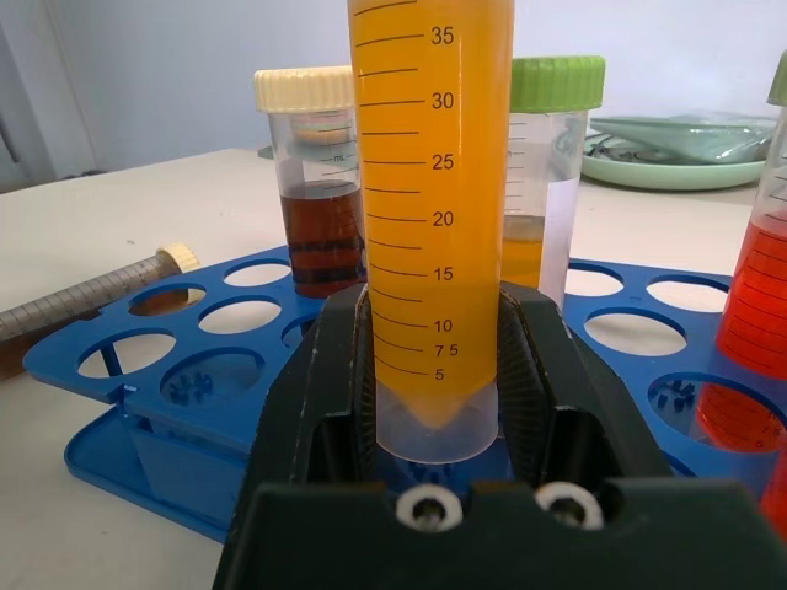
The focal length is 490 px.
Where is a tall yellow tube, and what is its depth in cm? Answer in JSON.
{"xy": [429, 184], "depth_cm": 8.2}
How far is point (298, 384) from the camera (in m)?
0.070
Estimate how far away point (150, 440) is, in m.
0.127
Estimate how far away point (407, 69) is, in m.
0.077
